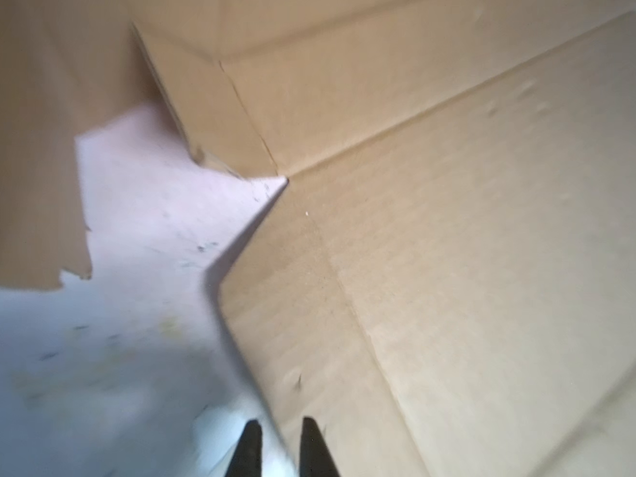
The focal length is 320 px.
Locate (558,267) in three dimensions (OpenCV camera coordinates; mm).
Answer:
(122, 14, 185)

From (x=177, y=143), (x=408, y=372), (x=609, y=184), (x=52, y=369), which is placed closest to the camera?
(x=52, y=369)

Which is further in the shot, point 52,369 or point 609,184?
point 609,184

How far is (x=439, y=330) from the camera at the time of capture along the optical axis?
0.153 metres

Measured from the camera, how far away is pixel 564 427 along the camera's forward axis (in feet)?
0.566

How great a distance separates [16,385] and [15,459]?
0.021m

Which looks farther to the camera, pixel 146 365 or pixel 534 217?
pixel 534 217

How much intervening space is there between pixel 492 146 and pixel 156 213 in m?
0.165

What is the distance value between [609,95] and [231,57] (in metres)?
0.224

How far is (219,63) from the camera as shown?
0.129m

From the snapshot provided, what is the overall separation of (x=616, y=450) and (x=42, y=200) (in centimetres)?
28.0

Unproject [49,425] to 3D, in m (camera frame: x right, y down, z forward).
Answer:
(-0.086, 0.056, 0.093)

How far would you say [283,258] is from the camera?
5.09 inches

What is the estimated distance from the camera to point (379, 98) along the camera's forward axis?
0.516ft

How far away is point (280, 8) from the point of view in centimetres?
13.1

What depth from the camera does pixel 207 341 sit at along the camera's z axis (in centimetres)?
11.4

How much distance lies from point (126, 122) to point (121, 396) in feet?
0.298

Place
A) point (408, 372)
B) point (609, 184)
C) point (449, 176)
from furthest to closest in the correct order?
point (609, 184), point (449, 176), point (408, 372)

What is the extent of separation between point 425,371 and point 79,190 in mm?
153

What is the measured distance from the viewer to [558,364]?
17.6 centimetres

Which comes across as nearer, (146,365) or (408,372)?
(146,365)

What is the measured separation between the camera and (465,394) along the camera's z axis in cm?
15.3

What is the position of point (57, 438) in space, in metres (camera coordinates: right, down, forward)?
(-0.084, 0.060, 0.093)
